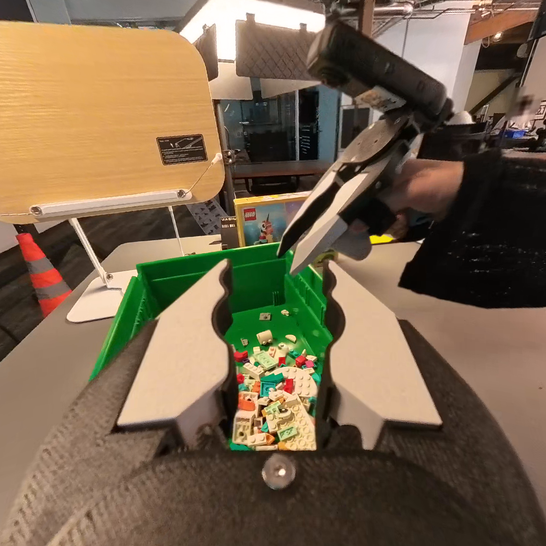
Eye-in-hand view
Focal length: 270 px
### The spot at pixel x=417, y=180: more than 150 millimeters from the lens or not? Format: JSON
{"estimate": true}

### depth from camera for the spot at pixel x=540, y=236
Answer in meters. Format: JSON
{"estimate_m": 0.206}

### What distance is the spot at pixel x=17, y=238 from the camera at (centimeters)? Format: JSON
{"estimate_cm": 117.1}

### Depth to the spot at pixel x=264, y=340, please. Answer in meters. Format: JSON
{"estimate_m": 0.341}

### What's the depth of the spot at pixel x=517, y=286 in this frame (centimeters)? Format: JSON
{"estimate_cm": 22.0}

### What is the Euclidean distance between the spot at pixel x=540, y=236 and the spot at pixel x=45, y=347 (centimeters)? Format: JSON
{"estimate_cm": 56.9}

